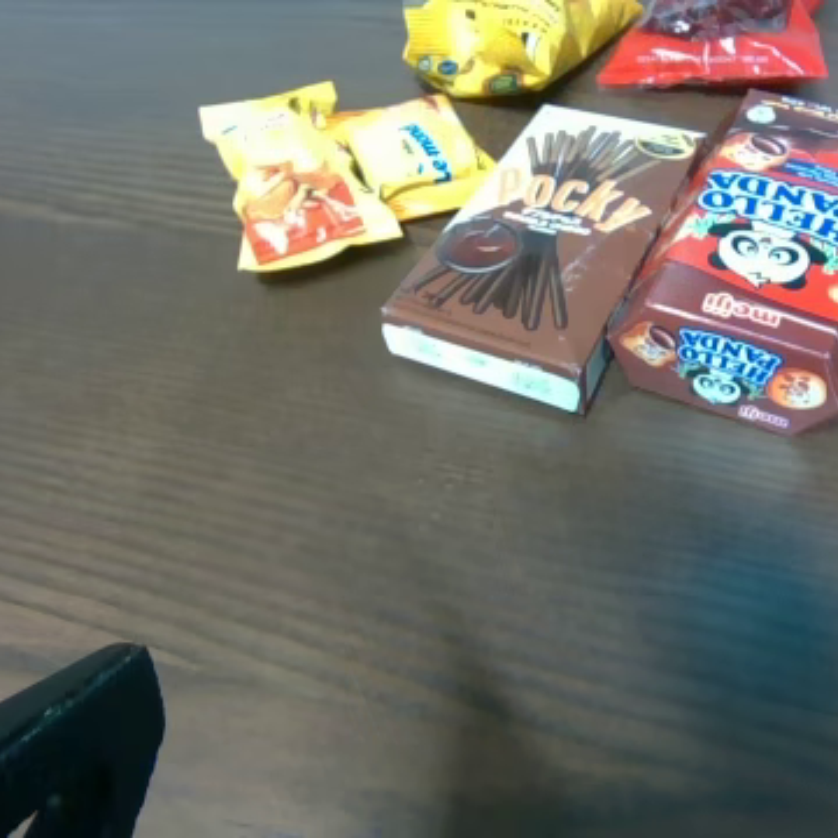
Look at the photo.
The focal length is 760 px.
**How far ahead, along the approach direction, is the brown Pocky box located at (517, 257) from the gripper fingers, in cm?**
20.5 centimetres

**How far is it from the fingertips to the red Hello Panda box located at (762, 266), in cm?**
19.5 centimetres

